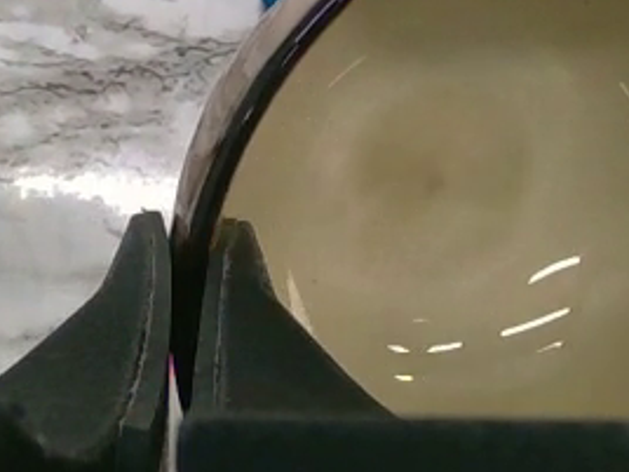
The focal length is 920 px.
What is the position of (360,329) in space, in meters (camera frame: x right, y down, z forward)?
(0.009, 0.019, 0.194)

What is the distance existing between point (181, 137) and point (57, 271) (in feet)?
0.24

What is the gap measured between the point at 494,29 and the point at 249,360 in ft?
0.36

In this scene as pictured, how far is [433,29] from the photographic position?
17.6 centimetres

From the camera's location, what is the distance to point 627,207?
7.82 inches

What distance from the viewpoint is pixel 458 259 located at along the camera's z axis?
20.4 centimetres

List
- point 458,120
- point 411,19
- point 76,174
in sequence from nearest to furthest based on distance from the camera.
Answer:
point 411,19 < point 458,120 < point 76,174

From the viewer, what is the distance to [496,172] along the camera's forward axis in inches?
7.88

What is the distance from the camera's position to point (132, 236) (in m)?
0.14

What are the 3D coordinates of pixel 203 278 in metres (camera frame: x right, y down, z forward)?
(-0.015, 0.005, 0.121)

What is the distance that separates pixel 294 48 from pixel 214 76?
0.26 m

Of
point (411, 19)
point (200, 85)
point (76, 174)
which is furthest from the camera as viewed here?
point (200, 85)

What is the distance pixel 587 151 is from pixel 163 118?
20.7cm

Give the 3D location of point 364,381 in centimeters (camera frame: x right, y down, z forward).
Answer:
(1.0, 2.9, 19.2)

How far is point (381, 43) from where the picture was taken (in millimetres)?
176

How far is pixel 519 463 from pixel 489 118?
6.52 inches

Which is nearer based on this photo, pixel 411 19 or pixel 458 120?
pixel 411 19

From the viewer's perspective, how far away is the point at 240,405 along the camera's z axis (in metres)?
0.08

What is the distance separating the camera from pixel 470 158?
19.8 cm

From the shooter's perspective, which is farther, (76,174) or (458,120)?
(76,174)

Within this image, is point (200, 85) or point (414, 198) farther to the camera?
point (200, 85)

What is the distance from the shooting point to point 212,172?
0.12 metres

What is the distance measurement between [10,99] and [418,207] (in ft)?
0.66
